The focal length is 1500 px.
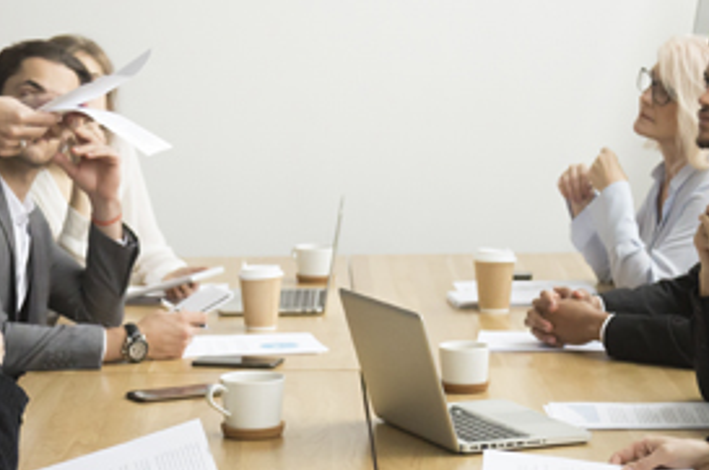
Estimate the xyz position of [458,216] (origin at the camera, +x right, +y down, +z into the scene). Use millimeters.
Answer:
(362, -63, 5218)

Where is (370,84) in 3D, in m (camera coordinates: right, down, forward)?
(0.05, -0.52, 5.17)

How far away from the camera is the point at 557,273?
361 centimetres

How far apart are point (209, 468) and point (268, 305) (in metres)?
1.05

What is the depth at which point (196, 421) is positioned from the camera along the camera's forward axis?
2.26 meters

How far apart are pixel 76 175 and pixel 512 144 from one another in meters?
2.35

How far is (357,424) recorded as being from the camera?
90.3 inches

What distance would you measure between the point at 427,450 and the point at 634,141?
10.4 feet

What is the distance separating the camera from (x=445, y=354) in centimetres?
246

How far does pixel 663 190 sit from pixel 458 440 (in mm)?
1641

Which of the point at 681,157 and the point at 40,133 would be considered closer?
the point at 40,133

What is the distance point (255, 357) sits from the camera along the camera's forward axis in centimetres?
275

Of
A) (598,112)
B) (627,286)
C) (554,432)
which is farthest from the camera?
(598,112)

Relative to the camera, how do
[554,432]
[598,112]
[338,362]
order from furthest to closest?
[598,112] > [338,362] > [554,432]

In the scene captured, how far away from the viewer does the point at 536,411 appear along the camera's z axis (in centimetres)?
232

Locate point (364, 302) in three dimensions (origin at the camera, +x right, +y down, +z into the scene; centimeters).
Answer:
(2, 9, 211)

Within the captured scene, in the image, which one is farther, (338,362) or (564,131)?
(564,131)

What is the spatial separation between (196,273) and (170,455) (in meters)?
1.43

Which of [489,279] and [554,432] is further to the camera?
[489,279]

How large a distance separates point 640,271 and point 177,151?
7.75 ft

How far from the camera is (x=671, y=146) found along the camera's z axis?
349cm

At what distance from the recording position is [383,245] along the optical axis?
5.24 meters

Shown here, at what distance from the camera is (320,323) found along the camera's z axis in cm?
311
